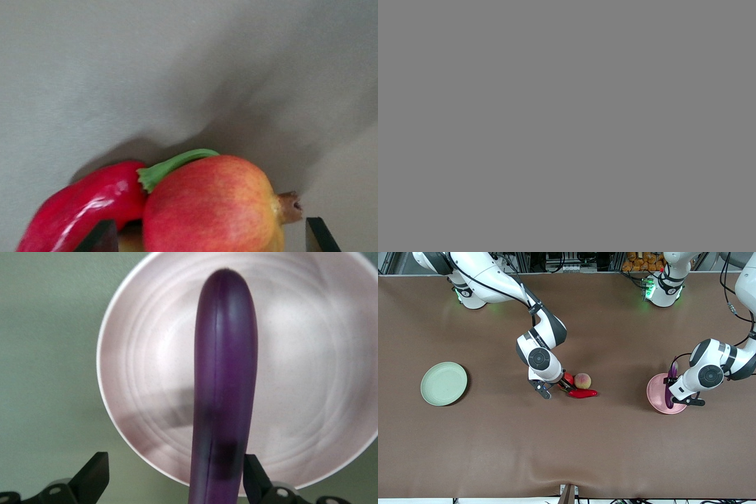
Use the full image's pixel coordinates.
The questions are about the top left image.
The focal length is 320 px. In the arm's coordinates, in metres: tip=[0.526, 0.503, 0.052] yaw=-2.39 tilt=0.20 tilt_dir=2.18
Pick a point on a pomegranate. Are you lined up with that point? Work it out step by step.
Pomegranate: pixel (214, 225)
Where the gripper would land: (211, 223)
Gap right in the image ≈ 0.003 m
Gap up in the image ≈ 0.009 m
Image right, in the arm's axes = (cos(yaw), sin(yaw)) = (cos(-2.39), sin(-2.39)) = (-0.731, -0.683)
Image up, in the arm's axes = (-sin(yaw), cos(yaw)) = (0.683, -0.731)
Move = gap right × image right + gap up × image up = 0.003 × (-0.731, -0.683) + 0.009 × (0.683, -0.731) = (0.004, -0.009) m
New position = tip + move = (0.526, 0.503) + (0.004, -0.009) = (0.530, 0.494) m
Distance to move = √(0.004² + (-0.009)²) = 0.010 m
Lined up (within 0.02 m)? 0.010 < 0.02, so yes
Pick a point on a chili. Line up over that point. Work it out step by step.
Chili: pixel (74, 217)
Where the gripper would land: (211, 223)
Gap right in the image ≈ -0.078 m
Gap up in the image ≈ -0.007 m
Image right, in the arm's axes = (cos(yaw), sin(yaw)) = (cos(-2.39), sin(-2.39)) = (-0.731, -0.683)
Image up, in the arm's axes = (-sin(yaw), cos(yaw)) = (0.683, -0.731)
Move = gap right × image right + gap up × image up = -0.078 × (-0.731, -0.683) + (-0.007) × (0.683, -0.731) = (0.052, 0.058) m
New position = tip + move = (0.526, 0.503) + (0.052, 0.058) = (0.578, 0.561) m
Distance to move = √(0.052² + 0.058²) = 0.078 m
Lined up to begin with (within 0.02 m)? 0.078 ≥ 0.02, so no
